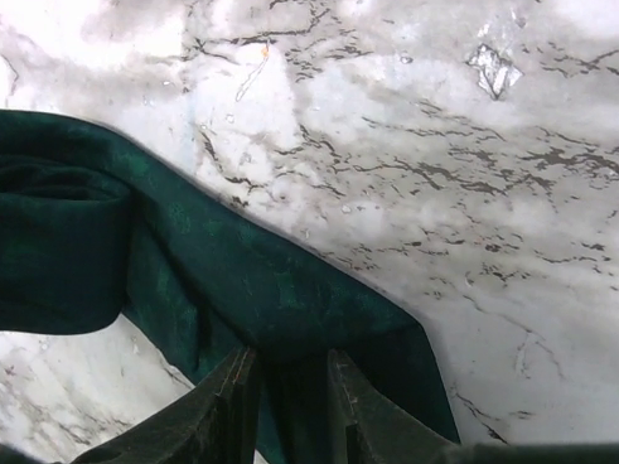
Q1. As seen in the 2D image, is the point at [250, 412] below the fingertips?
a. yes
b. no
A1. a. yes

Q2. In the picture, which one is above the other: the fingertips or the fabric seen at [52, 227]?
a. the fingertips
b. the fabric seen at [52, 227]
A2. b. the fabric seen at [52, 227]

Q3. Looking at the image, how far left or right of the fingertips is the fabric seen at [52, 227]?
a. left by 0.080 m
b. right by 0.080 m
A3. a. left by 0.080 m

